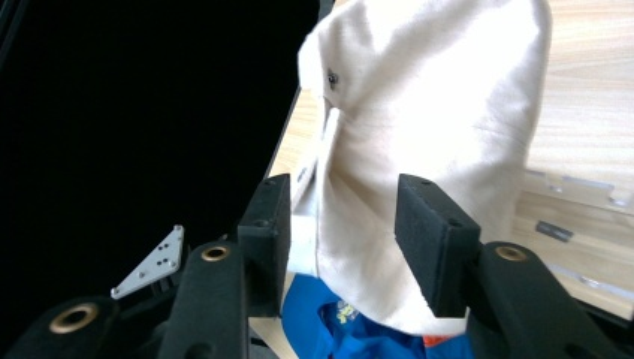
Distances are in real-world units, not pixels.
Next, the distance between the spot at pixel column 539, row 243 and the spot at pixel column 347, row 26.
262 millimeters.
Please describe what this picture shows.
The picture shows the black jaws of a gripper around a cream-coloured piece of fabric, with blue material beneath it, a light wood-grain surface and a dark area to the left.
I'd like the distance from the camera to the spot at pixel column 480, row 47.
151 millimeters.
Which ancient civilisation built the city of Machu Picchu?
Machu Picchu was built by the Inca civilisation.
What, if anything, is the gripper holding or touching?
The gripper's jaws are positioned on either side of a cream-coloured cloth item, although it is not clear whether they are gripping it firmly.
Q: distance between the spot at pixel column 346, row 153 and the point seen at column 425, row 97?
48 millimeters.
